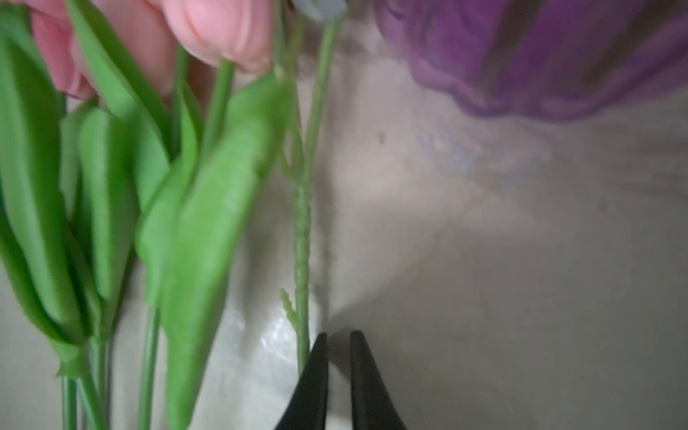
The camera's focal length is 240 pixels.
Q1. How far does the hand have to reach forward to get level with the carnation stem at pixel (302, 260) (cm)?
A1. 1.7 cm

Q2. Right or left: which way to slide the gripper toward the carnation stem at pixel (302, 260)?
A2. Left

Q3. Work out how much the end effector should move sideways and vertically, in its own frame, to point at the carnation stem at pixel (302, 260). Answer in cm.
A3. Left by 1.6 cm; up by 2.8 cm

